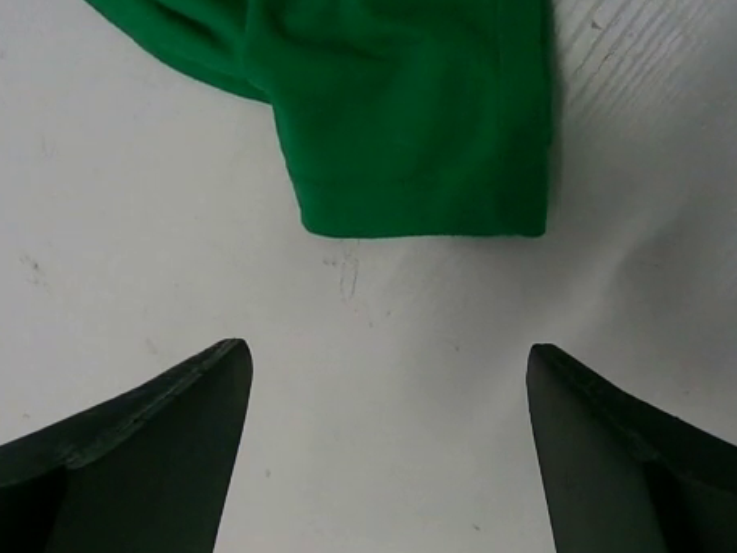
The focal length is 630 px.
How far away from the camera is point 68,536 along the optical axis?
0.074m

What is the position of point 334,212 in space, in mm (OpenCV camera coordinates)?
(-10, -19, 190)

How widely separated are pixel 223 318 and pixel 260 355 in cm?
2.1

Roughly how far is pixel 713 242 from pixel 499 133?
64 millimetres

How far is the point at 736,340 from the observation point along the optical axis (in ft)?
0.540

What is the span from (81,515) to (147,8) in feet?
0.572

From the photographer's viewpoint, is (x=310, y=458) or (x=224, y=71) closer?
(x=224, y=71)

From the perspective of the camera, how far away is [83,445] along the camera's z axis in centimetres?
8.7

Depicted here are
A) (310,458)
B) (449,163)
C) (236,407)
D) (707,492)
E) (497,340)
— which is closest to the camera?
(707,492)

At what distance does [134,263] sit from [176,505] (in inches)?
6.93

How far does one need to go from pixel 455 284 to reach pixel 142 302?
142 mm

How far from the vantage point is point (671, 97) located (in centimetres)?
15.4

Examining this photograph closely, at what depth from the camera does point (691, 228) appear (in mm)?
161

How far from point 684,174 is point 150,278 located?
7.99 inches

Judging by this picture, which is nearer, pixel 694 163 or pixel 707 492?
pixel 707 492

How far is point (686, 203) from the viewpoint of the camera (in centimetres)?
16.0

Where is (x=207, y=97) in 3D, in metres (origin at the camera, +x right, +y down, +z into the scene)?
(-0.055, -0.062, 0.221)

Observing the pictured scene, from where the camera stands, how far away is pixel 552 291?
0.185 m

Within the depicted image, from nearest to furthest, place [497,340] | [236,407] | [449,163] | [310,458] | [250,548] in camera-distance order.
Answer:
[236,407], [449,163], [497,340], [310,458], [250,548]

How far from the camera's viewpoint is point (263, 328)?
24.4 cm

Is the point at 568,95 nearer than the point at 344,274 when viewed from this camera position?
Yes

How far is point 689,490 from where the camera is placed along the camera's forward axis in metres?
0.065

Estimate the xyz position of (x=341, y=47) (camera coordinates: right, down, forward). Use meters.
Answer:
(-0.007, -0.061, 0.170)
